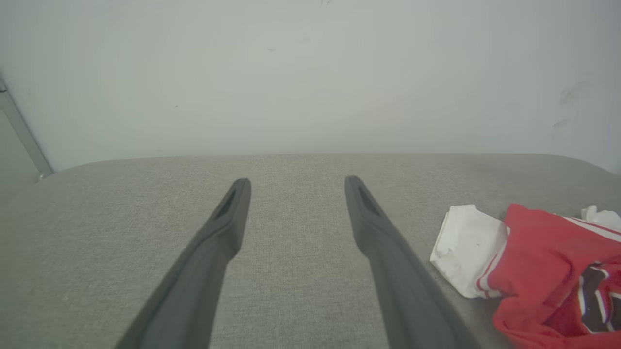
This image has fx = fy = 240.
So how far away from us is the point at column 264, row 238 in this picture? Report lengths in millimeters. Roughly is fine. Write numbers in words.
Two hundred forty-five millimetres.
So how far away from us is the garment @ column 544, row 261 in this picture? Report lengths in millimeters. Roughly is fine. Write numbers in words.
One hundred sixty-six millimetres.
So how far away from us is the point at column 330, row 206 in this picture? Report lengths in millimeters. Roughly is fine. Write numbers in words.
Two hundred ninety-three millimetres.
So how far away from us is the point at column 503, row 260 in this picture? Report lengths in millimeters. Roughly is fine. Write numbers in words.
One hundred eighty-six millimetres.
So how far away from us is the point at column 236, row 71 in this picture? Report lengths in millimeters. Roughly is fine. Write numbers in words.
Four hundred eighty-nine millimetres.
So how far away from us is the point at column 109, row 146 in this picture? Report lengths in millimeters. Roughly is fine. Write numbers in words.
Five hundred thirty-eight millimetres.
